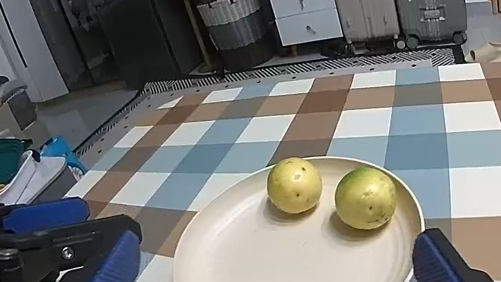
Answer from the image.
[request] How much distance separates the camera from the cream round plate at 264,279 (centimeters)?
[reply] 26.9 centimeters
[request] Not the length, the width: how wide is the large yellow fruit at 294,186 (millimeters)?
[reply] 45 millimeters
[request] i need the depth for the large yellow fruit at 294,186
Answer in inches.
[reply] 11.7 inches
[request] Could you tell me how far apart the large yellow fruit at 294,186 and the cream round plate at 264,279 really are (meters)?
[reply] 0.078 meters
